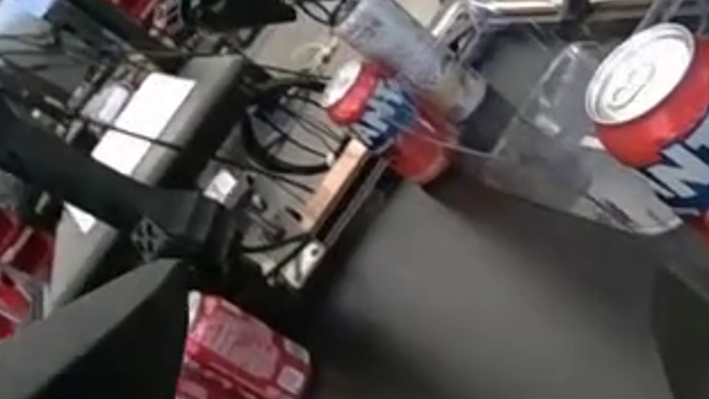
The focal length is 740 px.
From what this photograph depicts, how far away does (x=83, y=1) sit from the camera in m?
1.414

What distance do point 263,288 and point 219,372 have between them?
14.7 cm

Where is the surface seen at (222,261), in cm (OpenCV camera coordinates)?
(-12.6, 5.8, 70.8)

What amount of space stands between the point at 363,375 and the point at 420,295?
7.8cm

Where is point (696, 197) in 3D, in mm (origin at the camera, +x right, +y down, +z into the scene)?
(151, -1, 328)

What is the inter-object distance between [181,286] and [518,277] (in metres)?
0.436

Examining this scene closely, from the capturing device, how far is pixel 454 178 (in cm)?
66.8

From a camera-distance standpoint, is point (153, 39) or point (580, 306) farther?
point (153, 39)

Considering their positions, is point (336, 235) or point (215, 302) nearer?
point (215, 302)

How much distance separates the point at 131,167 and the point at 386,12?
63.5 cm

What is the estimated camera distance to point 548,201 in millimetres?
532

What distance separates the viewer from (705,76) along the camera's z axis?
302 mm

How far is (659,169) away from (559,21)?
1.158ft

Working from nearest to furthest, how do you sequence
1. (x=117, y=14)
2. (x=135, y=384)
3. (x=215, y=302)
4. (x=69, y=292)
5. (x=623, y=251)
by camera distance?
1. (x=135, y=384)
2. (x=623, y=251)
3. (x=215, y=302)
4. (x=69, y=292)
5. (x=117, y=14)

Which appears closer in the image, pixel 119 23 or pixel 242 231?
pixel 242 231

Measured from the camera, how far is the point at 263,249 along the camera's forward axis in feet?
2.696

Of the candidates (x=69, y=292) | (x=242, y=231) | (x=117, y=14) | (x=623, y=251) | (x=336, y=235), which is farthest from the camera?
(x=117, y=14)

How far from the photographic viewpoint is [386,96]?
64.5 cm

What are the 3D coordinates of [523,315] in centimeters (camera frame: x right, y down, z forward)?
(11.0, 7.6, 48.8)

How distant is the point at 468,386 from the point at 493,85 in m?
0.323

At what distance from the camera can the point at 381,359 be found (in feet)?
1.936

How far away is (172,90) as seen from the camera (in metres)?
1.305

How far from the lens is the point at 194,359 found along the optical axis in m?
0.603
